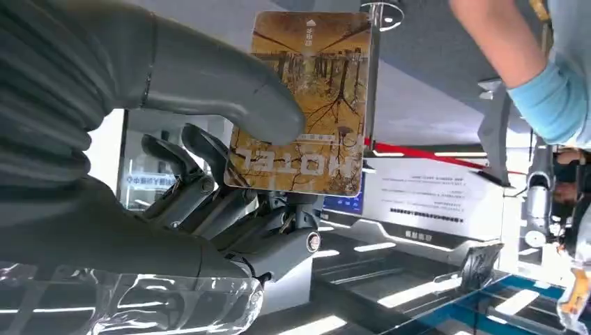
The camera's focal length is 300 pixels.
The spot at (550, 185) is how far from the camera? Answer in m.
around 1.415 m
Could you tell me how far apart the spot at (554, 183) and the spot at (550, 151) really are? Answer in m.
around 0.154 m
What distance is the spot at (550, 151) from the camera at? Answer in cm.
around 143.0 cm
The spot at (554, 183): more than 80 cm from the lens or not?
yes
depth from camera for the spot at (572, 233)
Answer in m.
around 1.329 m
